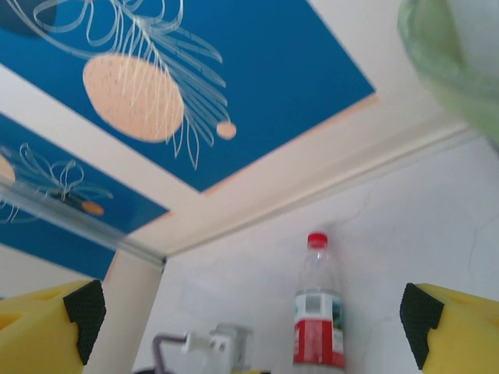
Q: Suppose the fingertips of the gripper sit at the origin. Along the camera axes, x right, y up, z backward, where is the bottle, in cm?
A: (8.6, -17.0, -27.5)
